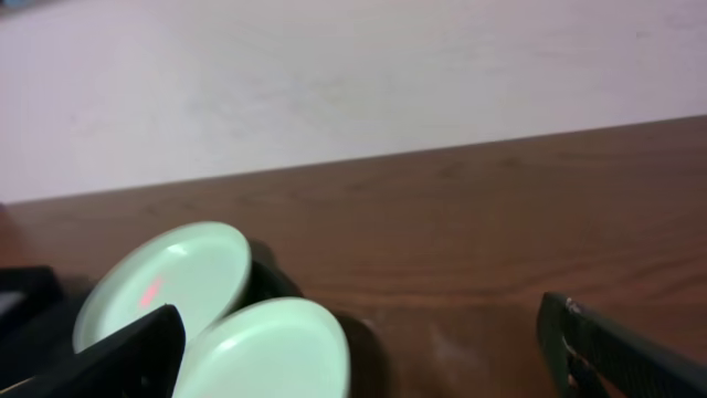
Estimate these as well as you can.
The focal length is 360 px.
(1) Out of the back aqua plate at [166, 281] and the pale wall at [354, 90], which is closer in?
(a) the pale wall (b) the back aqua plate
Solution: b
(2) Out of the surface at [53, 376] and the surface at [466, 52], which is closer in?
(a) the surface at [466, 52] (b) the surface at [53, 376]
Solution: b
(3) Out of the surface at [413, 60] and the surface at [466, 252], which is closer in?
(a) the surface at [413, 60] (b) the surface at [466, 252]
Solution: b
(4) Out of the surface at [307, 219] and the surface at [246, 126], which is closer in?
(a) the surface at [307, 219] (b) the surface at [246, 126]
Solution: a
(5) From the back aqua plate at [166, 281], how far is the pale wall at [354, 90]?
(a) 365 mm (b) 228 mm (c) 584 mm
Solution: a
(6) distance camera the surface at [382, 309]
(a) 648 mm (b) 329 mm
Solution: b
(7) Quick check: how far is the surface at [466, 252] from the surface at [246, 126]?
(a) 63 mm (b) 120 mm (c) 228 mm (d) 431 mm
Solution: d
